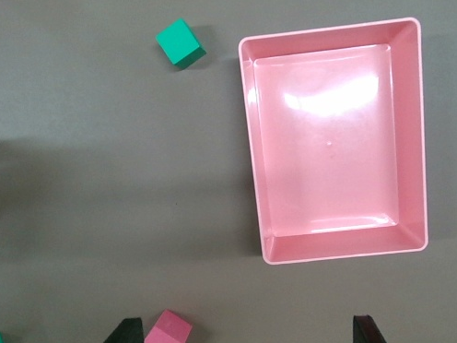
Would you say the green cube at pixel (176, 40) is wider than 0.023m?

yes

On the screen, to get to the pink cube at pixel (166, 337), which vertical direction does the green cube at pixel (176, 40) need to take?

down

